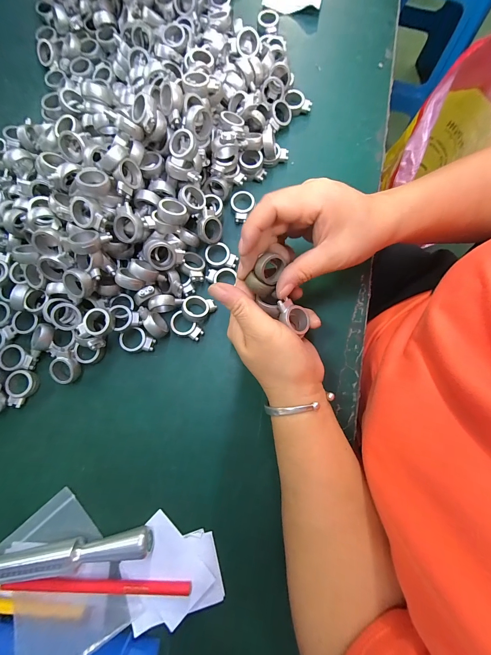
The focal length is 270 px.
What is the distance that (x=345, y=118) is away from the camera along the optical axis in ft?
1.058

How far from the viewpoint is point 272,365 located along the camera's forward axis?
0.197 metres

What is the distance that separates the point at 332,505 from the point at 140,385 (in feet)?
0.633

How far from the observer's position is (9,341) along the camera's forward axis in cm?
26.8

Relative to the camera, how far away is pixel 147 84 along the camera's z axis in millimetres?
261

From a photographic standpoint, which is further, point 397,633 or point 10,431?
point 10,431

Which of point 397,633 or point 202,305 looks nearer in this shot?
point 397,633

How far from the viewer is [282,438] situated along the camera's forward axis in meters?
0.203

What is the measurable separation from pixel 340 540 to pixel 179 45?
0.473m

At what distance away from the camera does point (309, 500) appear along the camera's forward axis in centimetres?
19.3

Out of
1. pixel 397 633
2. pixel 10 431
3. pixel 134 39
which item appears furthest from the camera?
pixel 134 39

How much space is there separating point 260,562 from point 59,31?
2.053 ft

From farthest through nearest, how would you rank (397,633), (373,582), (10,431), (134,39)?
(134,39)
(10,431)
(373,582)
(397,633)

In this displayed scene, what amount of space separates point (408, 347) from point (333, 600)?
19.0 centimetres

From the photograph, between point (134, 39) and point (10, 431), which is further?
point (134, 39)

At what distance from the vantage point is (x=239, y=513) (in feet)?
0.815

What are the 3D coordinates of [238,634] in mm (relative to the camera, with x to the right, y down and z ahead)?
(-6, 257, 229)

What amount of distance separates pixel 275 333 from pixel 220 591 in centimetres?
22.8

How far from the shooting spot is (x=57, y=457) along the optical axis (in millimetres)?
254

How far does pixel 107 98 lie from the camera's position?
0.862ft

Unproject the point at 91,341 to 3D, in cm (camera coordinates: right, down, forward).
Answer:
(-14.4, 1.3, 25.5)

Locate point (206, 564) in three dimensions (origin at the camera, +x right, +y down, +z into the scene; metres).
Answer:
(-0.034, 0.206, 0.239)

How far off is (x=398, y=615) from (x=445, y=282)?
9.04 inches
